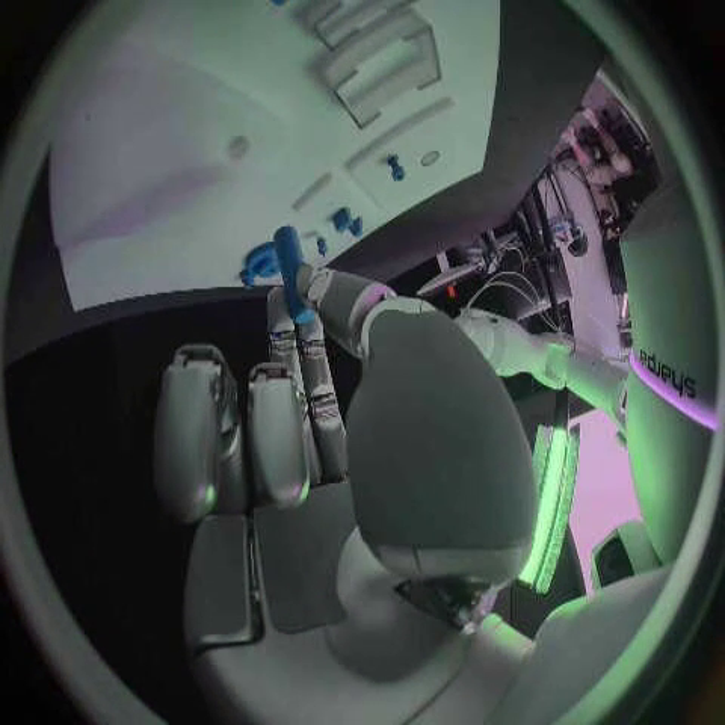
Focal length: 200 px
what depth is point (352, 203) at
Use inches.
8.7 inches
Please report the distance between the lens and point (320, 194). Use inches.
7.4 inches
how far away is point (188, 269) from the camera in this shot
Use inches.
7.2 inches
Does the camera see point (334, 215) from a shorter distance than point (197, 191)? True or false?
false
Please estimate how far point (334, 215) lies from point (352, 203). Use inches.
1.0 inches
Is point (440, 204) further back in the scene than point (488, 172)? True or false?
true
